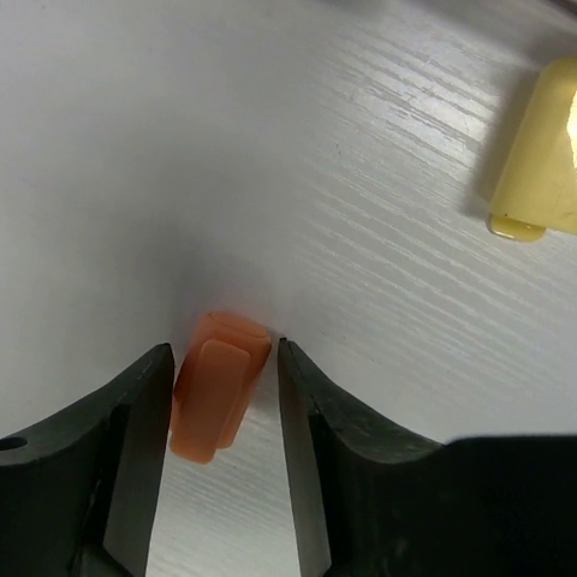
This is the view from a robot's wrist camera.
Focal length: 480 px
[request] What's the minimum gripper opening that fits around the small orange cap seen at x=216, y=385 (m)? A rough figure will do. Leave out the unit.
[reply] 0.02
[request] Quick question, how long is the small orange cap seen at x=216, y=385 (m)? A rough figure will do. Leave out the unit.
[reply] 0.05
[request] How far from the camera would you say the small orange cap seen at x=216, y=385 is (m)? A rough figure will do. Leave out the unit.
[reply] 0.14
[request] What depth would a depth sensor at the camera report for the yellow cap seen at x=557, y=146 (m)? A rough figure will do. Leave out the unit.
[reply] 0.11
